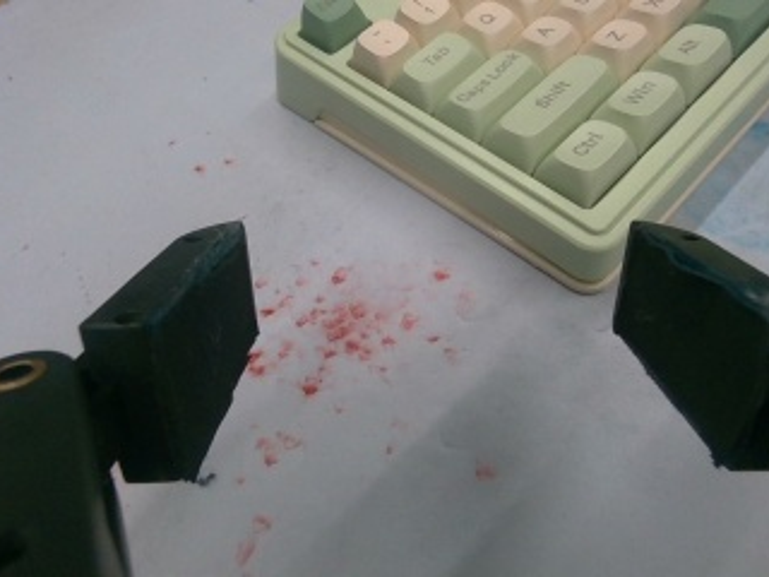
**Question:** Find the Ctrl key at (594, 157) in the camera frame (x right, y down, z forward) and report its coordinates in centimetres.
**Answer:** [4.7, -3.4, 13.3]

